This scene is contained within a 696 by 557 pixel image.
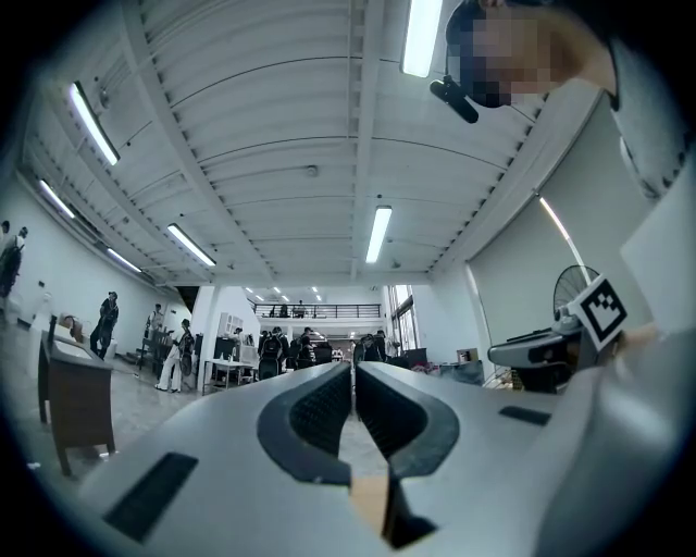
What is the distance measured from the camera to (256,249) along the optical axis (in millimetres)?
2804

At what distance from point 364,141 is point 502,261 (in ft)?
8.317

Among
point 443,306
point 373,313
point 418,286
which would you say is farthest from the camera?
point 373,313

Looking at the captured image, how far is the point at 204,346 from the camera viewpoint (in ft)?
9.430

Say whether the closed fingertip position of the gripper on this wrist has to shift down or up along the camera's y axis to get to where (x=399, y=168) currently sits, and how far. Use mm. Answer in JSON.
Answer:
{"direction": "up", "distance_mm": 1305}

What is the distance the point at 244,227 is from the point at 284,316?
4499 mm

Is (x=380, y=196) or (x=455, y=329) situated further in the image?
(x=455, y=329)

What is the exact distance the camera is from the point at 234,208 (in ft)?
6.278

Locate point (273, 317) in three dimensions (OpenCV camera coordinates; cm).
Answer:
(-303.3, 144.0, 596.2)

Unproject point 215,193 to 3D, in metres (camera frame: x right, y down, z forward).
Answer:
(-1.778, -1.152, 1.632)

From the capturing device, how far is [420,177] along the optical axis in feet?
5.448

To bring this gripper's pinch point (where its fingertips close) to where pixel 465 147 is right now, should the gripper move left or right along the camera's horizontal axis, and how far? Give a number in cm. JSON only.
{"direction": "right", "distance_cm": 122.2}

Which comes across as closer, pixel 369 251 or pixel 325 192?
pixel 325 192

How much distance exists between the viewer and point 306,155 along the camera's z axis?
1406 mm

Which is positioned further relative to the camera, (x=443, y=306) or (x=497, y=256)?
(x=443, y=306)

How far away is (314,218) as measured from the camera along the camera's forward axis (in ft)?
7.319

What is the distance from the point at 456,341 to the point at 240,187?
4356 mm

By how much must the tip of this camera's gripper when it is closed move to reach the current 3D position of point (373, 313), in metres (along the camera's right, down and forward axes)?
(0.881, 1.267, 6.206)

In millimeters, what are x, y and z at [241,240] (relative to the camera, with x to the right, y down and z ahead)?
(-1803, -654, 2371)

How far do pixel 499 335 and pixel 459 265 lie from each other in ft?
4.702

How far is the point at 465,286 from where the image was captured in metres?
2.614

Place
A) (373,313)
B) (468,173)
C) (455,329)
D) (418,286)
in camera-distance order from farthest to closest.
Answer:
1. (373,313)
2. (418,286)
3. (455,329)
4. (468,173)

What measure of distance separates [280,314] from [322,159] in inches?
230.73

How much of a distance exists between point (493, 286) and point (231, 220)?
424.0cm

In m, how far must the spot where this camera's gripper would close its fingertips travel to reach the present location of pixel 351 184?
2.033

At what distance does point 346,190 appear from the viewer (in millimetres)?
1843

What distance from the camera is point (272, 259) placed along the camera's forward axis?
3.124 meters
